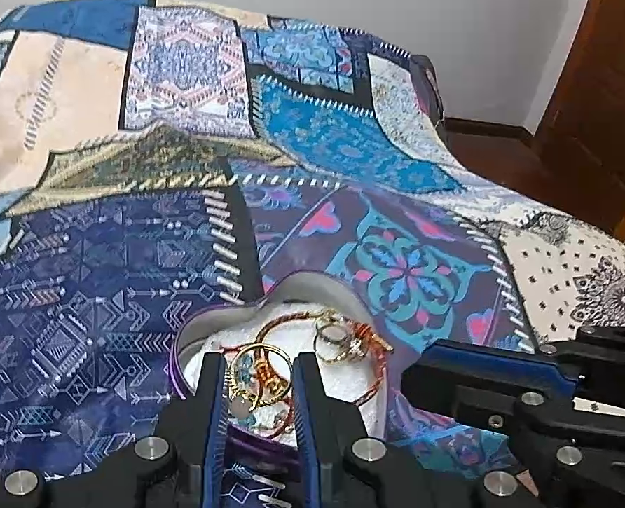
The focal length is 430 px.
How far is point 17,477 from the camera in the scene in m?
0.058

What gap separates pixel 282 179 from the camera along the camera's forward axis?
0.308m

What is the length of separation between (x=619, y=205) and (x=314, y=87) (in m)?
1.668

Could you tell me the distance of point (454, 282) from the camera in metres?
0.280

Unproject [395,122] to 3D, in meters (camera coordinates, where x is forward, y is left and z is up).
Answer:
(0.693, -0.143, 0.219)

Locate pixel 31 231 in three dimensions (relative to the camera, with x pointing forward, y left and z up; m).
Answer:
(0.224, 0.171, 0.014)

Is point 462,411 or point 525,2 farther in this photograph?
point 525,2

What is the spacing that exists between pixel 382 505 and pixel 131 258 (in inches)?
7.62

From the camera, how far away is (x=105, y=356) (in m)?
0.179

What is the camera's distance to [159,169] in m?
0.305

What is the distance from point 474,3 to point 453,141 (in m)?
0.649

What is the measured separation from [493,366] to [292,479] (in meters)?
0.101

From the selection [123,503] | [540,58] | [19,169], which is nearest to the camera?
[123,503]

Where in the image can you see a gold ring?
[257,368]

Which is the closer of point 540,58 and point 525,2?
point 525,2

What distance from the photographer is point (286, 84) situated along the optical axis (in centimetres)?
61.3

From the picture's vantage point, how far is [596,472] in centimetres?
7.7

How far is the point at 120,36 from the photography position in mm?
527
